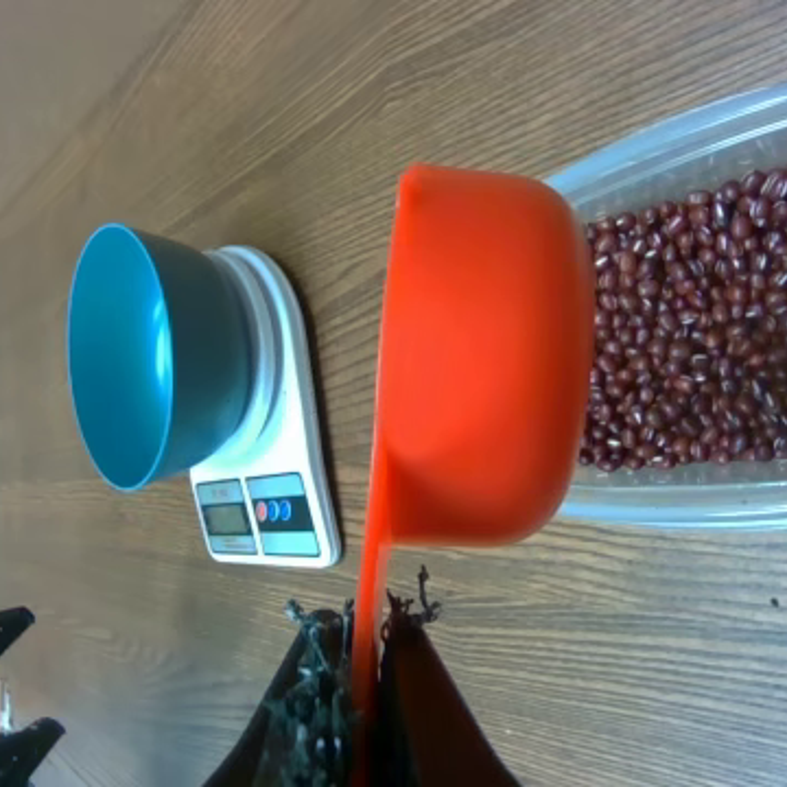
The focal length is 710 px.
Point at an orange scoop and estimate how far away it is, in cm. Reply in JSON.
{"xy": [490, 276], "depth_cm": 8.8}
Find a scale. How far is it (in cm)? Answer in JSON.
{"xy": [263, 499], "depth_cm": 47.7}
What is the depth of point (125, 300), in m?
0.50
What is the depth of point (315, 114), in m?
0.45
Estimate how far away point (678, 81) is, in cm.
27.8
